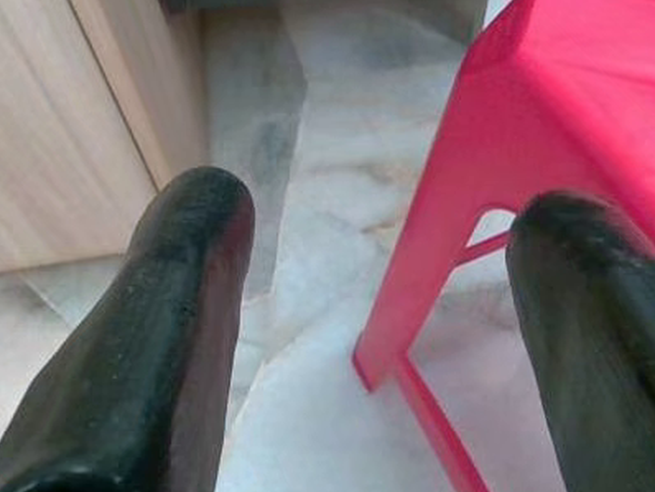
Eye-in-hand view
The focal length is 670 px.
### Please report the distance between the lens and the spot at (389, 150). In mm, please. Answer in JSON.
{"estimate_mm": 806}

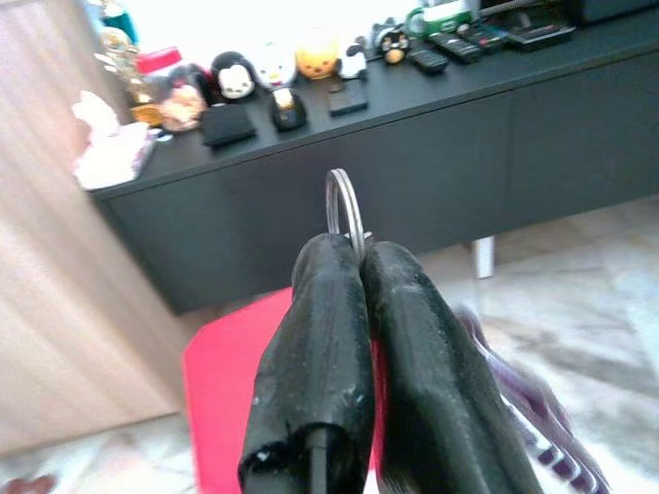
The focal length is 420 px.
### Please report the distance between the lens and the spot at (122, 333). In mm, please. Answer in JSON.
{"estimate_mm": 785}

